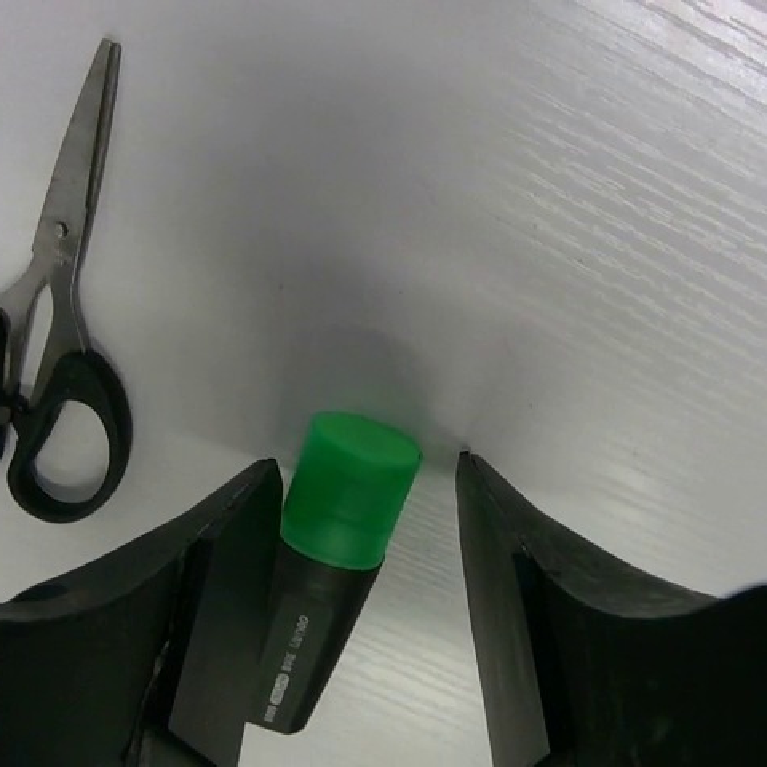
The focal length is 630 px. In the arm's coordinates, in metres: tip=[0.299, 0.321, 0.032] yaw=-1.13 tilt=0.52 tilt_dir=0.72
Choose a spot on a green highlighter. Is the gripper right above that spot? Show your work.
Green highlighter: pixel (357, 472)
Spot straight below the gripper: (367, 469)
Error right in the picture: about 0.002 m
Error up in the picture: about 0.008 m
Picture right, in the arm's axes = (cos(yaw), sin(yaw)) = (cos(-1.13), sin(-1.13)) = (0.427, -0.904)
Picture up, in the arm's axes = (-sin(yaw), cos(yaw)) = (0.904, 0.427)
Move = error right * picture right + error up * picture up = 0.002 * (0.427, -0.904) + 0.008 * (0.904, 0.427) = (0.008, 0.002) m
Target = tip + move = (0.299, 0.321) + (0.008, 0.002) = (0.307, 0.323) m
Distance to move = sqrt(0.008^2 + 0.002^2) = 0.008 m
Lined up (within 0.02 m)? 0.008 < 0.02, so yes
